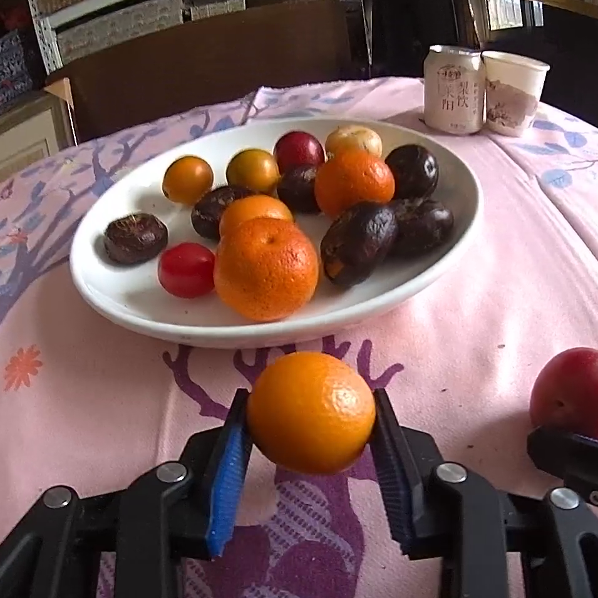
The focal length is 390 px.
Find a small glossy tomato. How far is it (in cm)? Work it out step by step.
Location: (184, 265)
Edges: (186, 242), (186, 297)
Span in pixels = 297 − 242 = 55 px
Actual span ≈ 2.7 cm
Depth = focal length × actual span / span in pixels = 390 × 2.7 / 55 = 19.1 cm
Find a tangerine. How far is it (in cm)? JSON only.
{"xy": [354, 175], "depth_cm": 19.7}
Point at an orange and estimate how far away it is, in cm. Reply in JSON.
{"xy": [309, 409], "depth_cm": 9.7}
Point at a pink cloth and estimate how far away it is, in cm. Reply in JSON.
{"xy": [0, 392], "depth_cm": 16.7}
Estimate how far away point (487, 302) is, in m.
0.185
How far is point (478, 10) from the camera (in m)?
1.787
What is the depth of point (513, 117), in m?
0.322
